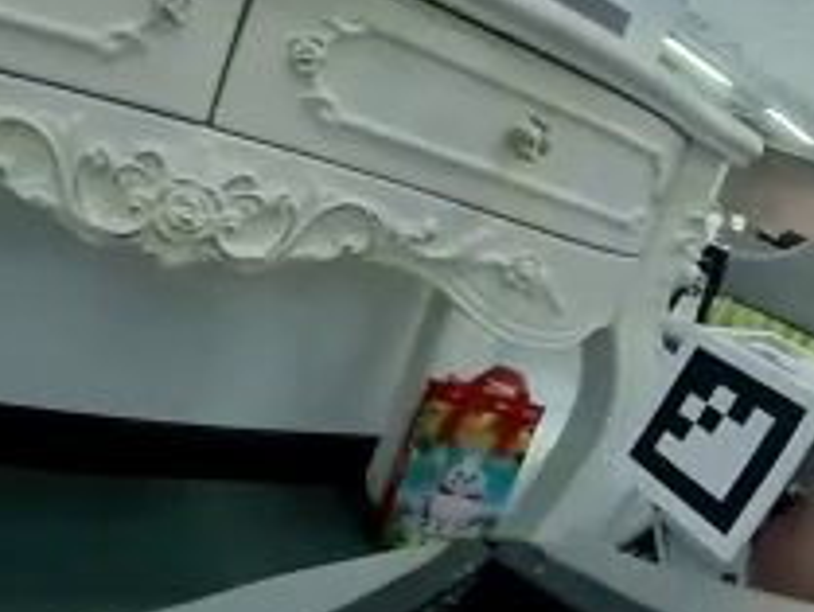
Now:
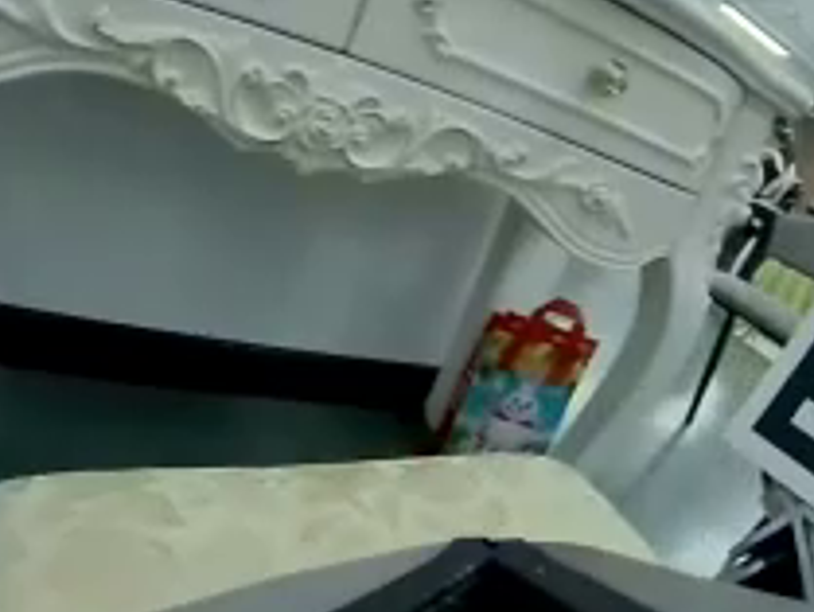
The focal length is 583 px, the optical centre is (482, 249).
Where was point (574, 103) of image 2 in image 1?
[488, 167]
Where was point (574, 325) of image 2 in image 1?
[518, 392]
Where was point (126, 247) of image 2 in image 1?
[29, 326]
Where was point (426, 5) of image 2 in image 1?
[303, 65]
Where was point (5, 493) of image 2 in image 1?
out of view
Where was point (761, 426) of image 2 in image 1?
moved
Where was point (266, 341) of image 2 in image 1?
[189, 419]
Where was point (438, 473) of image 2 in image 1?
out of view
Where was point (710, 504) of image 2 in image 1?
hidden
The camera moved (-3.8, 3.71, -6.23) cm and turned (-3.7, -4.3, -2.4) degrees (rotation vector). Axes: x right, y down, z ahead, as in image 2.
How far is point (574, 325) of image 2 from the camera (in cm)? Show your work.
Match in image 1: (518, 392)
Lens distortion: small
With the camera's turn undone = (518, 392) rotated by (3.7, 4.3, 2.4) degrees = (556, 356)
Disparity in y = 356 - 325 = 31 px
Pixels from centre = 356 - 249 = 107 px
Depth = (focal length · move down - pixels from centre · move ahead) / disparity = (583 · 3.71 - 107 · (-6.23)) / 31 = (2162.93 - (-666.61)) / 31 = 2829.54 / 31 = 91.3 cm
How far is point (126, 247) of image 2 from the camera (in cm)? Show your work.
Match in image 1: (29, 326)
Lens distortion: too large to triangulate
Depth by eye ≈ 77.7 cm
